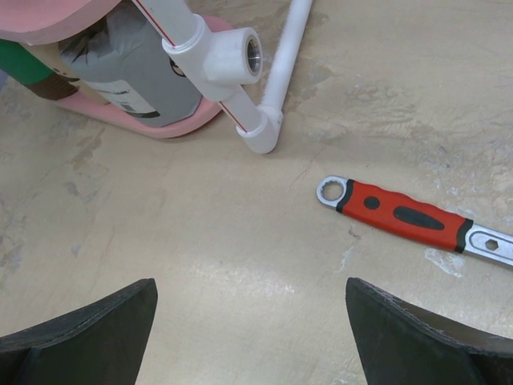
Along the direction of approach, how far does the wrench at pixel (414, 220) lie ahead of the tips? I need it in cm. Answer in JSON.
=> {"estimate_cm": 11.9}
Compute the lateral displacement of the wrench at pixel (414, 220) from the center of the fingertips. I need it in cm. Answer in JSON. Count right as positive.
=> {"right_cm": 14.0}
